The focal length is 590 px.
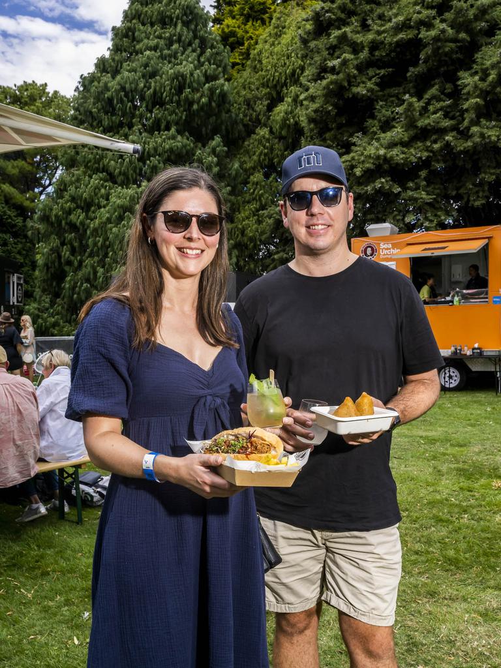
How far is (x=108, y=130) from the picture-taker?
21438 millimetres

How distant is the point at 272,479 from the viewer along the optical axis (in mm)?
1529

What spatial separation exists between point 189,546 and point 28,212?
35362 mm

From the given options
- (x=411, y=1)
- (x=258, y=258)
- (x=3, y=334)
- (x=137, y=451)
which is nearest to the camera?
(x=137, y=451)

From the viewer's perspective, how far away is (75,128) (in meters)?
5.48

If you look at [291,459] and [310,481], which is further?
[310,481]

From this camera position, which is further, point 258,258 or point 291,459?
point 258,258

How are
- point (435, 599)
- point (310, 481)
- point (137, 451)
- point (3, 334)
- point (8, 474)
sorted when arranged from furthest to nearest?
1. point (3, 334)
2. point (8, 474)
3. point (435, 599)
4. point (310, 481)
5. point (137, 451)

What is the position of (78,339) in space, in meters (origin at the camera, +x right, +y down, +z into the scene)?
(-0.50, 0.02, 1.72)

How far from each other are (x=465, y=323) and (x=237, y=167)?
37.7 feet

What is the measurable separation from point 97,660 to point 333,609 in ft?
8.81

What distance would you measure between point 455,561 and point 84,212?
1898 cm

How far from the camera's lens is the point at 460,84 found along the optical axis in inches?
640

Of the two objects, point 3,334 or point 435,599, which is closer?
point 435,599

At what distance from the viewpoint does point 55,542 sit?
5.10 metres

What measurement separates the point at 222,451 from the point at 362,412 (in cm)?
64

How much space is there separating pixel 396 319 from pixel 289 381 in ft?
1.62

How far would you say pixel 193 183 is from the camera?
1953mm

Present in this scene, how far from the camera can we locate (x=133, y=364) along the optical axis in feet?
5.61

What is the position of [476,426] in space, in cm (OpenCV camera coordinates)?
(346, 141, 909)

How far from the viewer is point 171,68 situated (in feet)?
69.6

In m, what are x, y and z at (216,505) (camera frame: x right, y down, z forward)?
(-0.10, 0.51, 1.75)

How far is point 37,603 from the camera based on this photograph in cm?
408
